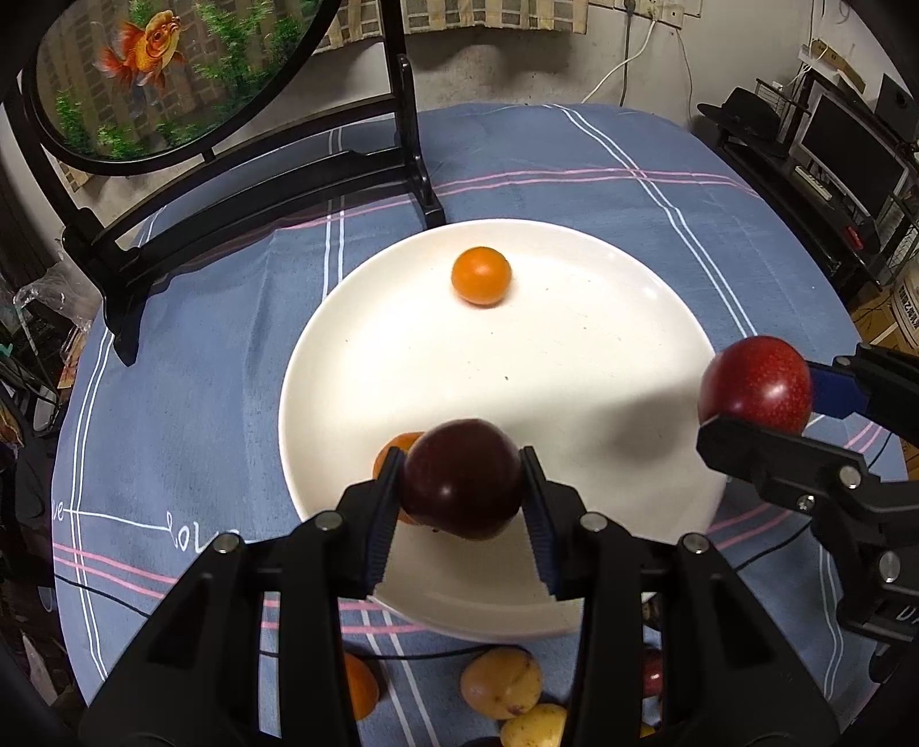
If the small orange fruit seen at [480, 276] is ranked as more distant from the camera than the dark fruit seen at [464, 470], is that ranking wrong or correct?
correct
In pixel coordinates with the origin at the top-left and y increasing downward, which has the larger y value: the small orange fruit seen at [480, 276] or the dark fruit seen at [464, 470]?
the dark fruit
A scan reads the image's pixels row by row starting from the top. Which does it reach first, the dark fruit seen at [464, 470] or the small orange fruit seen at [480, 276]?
the small orange fruit
